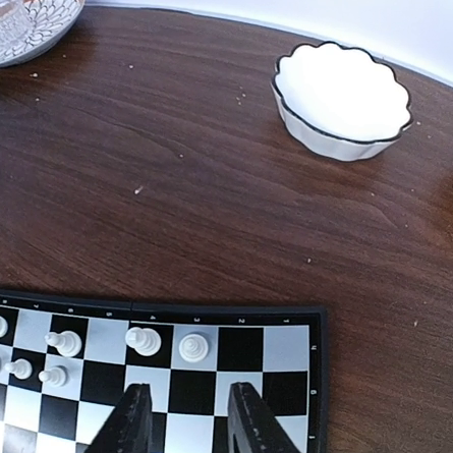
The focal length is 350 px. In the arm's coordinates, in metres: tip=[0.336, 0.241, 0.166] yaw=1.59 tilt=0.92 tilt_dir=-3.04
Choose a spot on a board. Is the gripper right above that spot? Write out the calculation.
Board: at (17, 420)
Where the gripper would land: (213, 394)
Offset right in the picture ≈ -0.148 m
Offset up in the picture ≈ -0.031 m
Picture right, in the arm's axes = (cos(yaw), sin(yaw)) = (cos(1.59), sin(1.59)) = (-0.019, 1.000)
Picture up, in the arm's axes = (-sin(yaw), cos(yaw)) = (-1.000, -0.019)
Move = offset right × picture right + offset up × picture up = -0.148 × (-0.019, 1.000) + (-0.031) × (-1.000, -0.019) = (0.034, -0.147) m
Goal = tip + move = (0.336, 0.241) + (0.034, -0.147) = (0.370, 0.094) m
Distance to move = √(0.034² + (-0.147)²) = 0.151 m
Lined up (within 0.02 m)? 0.151 ≥ 0.02, so no
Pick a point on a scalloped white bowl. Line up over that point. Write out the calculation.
Scalloped white bowl: at (343, 103)
Where the gripper would land: (213, 394)
Offset right in the picture ≈ 0.149 m
Offset up in the picture ≈ 0.257 m
Picture right, in the arm's axes = (cos(yaw), sin(yaw)) = (cos(1.59), sin(1.59)) = (-0.019, 1.000)
Picture up, in the arm's axes = (-sin(yaw), cos(yaw)) = (-1.000, -0.019)
Move = offset right × picture right + offset up × picture up = 0.149 × (-0.019, 1.000) + 0.257 × (-1.000, -0.019) = (-0.260, 0.144) m
Goal = tip + move = (0.336, 0.241) + (-0.260, 0.144) = (0.076, 0.385) m
Distance to move = √((-0.260)² + 0.144²) = 0.297 m
Lined up before the move (within 0.02 m)? 0.297 ≥ 0.02, so no
